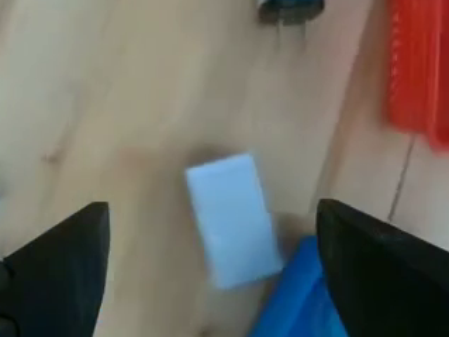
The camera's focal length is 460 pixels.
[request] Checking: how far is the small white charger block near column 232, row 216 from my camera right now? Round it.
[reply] About 9in
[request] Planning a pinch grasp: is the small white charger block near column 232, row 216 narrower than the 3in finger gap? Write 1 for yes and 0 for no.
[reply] 1
